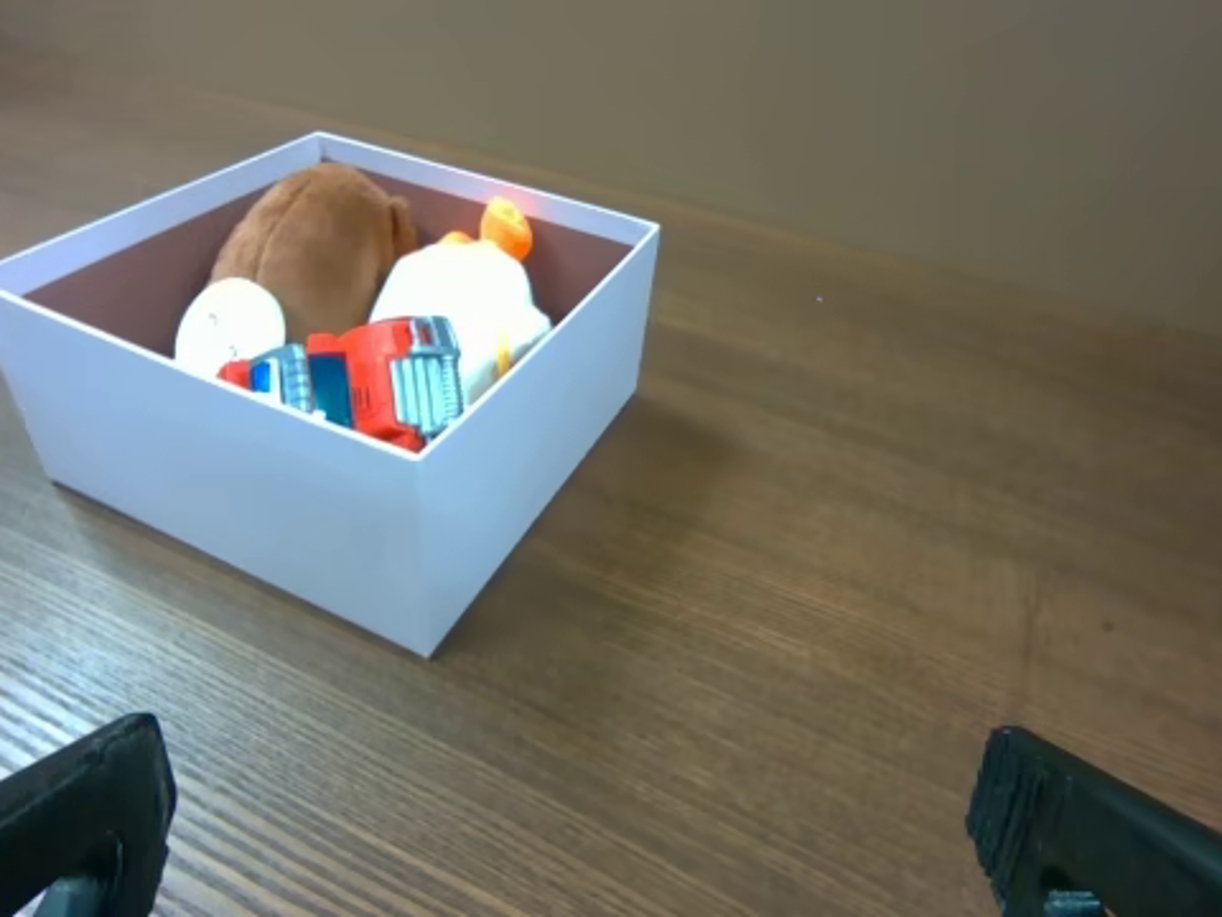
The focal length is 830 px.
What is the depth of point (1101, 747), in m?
0.28
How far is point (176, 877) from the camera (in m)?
0.23
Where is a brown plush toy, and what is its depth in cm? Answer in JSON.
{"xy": [322, 238], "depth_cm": 34.4}
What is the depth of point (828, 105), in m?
0.55
